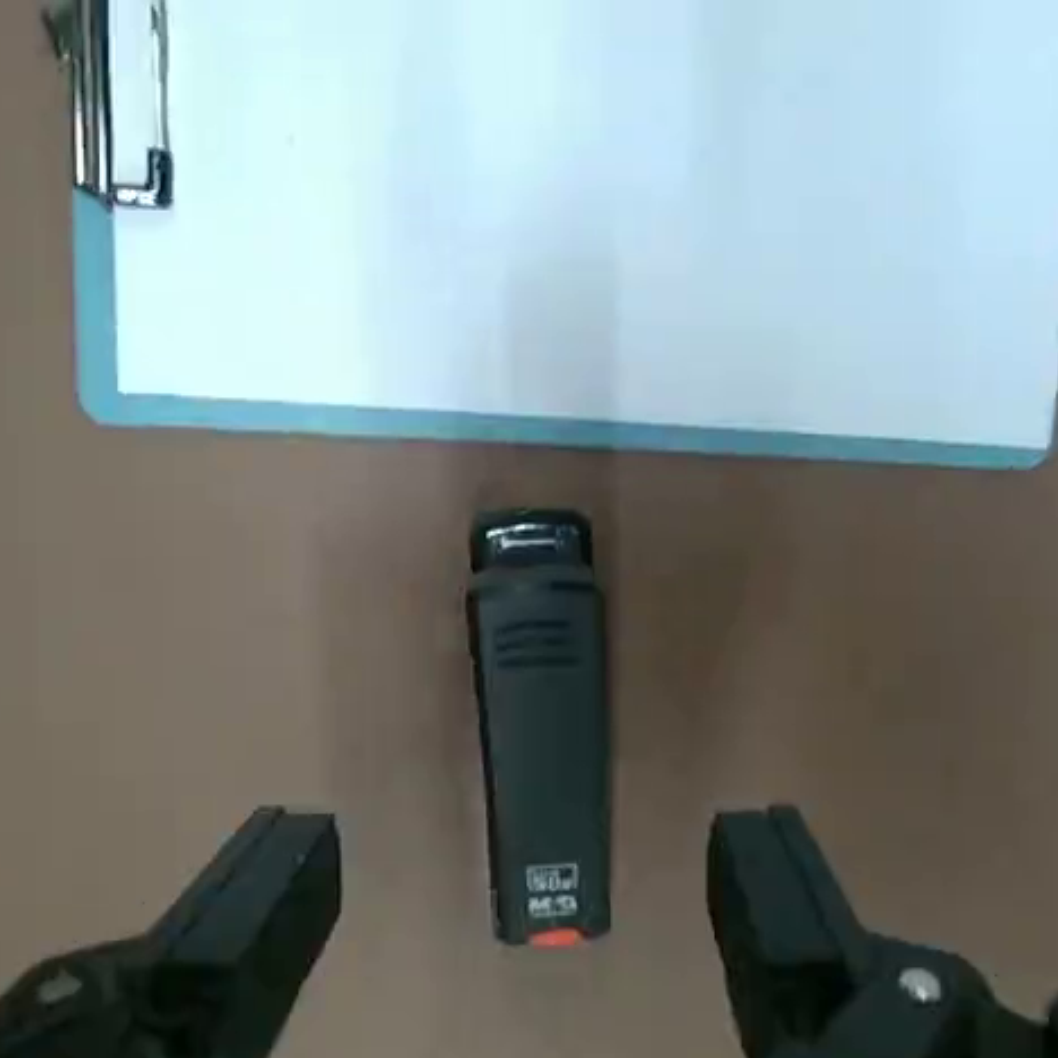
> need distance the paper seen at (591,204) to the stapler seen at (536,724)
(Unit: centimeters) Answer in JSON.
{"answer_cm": 15.8}
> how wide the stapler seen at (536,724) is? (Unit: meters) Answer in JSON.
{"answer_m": 0.032}
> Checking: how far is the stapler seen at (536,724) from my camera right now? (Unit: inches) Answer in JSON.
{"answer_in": 8.4}
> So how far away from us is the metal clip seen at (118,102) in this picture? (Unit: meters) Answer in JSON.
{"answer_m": 0.249}
